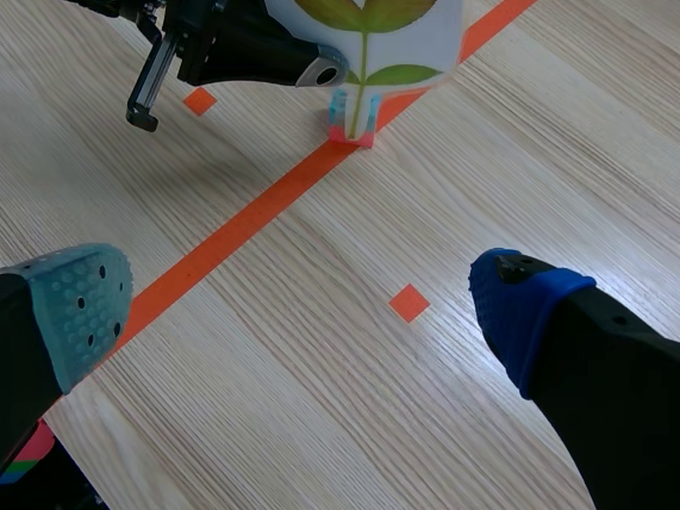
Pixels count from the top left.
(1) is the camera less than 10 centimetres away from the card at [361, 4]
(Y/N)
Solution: N
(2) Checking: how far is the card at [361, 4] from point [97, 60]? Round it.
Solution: about 25 centimetres
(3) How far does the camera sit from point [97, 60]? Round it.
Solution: about 37 centimetres
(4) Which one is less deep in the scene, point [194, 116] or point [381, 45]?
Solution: point [381, 45]
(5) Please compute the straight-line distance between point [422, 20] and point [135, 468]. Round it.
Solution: about 29 centimetres
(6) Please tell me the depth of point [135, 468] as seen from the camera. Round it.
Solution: about 27 centimetres
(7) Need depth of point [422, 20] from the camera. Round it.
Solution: about 23 centimetres
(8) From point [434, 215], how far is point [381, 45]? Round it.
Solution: about 13 centimetres
